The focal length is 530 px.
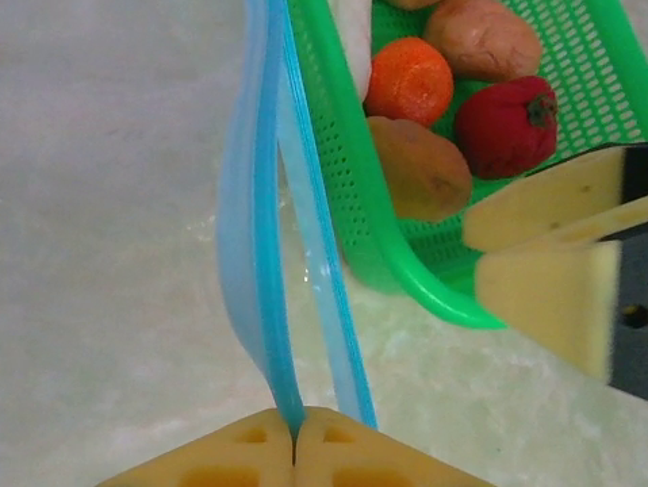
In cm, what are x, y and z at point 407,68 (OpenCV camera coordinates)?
(5.4, -11.3, 34.6)

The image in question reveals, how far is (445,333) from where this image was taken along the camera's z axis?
368 millimetres

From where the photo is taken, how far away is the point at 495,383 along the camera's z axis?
37.4 centimetres

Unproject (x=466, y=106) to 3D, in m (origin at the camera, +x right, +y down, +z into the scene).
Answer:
(0.101, -0.098, 0.386)

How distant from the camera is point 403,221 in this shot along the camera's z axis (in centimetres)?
37.4

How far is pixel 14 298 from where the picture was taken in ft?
0.84

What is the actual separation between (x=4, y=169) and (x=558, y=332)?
27.3cm

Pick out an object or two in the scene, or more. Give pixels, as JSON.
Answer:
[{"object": "zip-top bag", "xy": [252, 219]}]

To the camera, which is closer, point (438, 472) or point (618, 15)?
point (438, 472)

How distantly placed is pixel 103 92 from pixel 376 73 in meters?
0.17

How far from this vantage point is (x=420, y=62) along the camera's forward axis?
348 millimetres

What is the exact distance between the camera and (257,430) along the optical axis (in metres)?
0.08

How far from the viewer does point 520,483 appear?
35.9 centimetres

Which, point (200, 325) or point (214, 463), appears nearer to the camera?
point (214, 463)

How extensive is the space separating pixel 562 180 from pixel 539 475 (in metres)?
0.25

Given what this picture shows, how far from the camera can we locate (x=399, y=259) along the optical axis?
25.1 centimetres

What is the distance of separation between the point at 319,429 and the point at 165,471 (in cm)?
2.4
